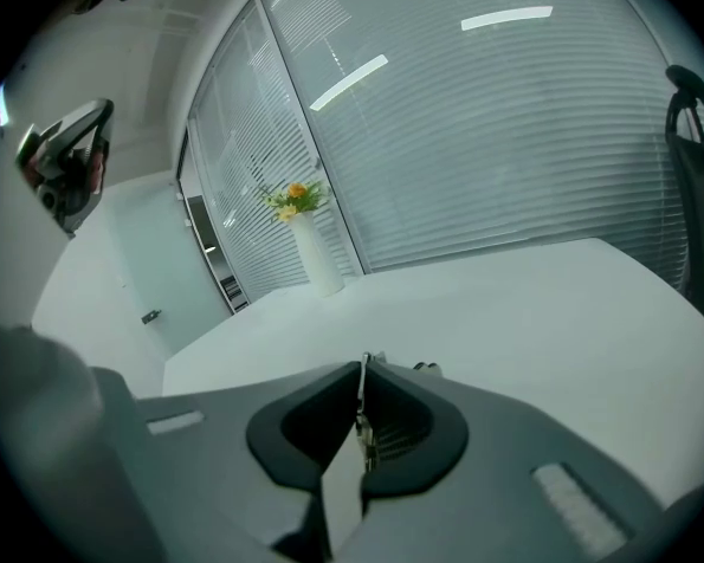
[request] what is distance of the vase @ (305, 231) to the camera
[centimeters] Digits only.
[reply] 47.0
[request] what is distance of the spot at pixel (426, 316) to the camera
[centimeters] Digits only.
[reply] 26.6
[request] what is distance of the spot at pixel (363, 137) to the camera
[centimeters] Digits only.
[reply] 39.7
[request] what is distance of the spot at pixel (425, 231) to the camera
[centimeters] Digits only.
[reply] 43.7
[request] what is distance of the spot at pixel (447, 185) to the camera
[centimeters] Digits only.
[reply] 35.4
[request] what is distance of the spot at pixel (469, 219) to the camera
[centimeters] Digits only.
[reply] 36.3
